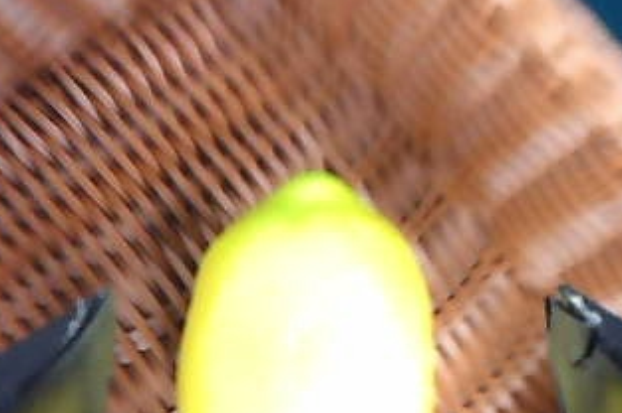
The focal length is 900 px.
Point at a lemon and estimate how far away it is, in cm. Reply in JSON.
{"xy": [309, 340], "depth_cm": 18.0}
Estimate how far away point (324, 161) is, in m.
0.25
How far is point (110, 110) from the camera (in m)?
0.25
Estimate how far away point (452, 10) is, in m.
0.21
